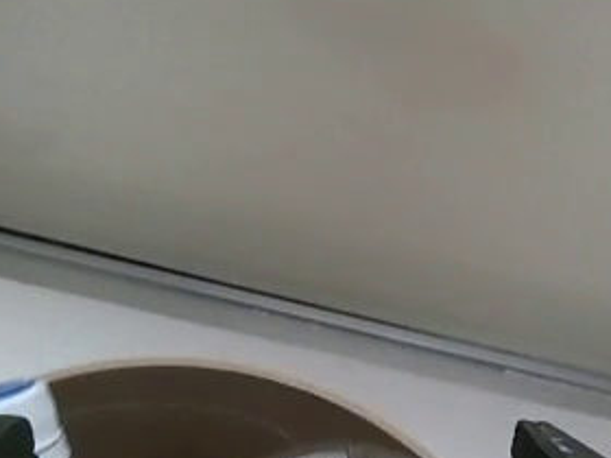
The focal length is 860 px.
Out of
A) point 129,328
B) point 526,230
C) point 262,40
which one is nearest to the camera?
point 262,40

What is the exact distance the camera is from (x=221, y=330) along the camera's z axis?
1.893 feet

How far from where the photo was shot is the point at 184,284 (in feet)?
1.988

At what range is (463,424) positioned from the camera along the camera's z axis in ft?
1.790

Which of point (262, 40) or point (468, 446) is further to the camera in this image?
point (468, 446)

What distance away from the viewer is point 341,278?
589 mm

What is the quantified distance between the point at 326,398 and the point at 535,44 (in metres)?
0.268

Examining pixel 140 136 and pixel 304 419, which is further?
pixel 140 136

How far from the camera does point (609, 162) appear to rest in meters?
0.489

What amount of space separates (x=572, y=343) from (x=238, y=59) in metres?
0.293

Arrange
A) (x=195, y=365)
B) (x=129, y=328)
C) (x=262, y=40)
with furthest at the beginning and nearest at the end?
(x=129, y=328) > (x=262, y=40) > (x=195, y=365)

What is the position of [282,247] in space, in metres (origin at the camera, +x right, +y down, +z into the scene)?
(-0.015, 0.014, 0.582)

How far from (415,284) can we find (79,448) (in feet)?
1.154

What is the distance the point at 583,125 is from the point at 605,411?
0.688 ft

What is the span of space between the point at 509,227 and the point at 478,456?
14.4 centimetres

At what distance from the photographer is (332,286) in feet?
1.953

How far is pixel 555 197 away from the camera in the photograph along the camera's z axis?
1.674 ft

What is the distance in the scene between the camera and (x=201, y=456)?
10.80 inches

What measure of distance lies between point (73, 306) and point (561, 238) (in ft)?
1.042

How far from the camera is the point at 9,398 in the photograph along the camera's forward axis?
8.28 inches

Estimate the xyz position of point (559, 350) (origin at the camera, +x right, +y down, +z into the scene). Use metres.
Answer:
(0.176, 0.084, 0.590)

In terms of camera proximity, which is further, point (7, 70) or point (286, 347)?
point (286, 347)

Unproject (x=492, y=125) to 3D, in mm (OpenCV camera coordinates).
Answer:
(104, -56, 489)
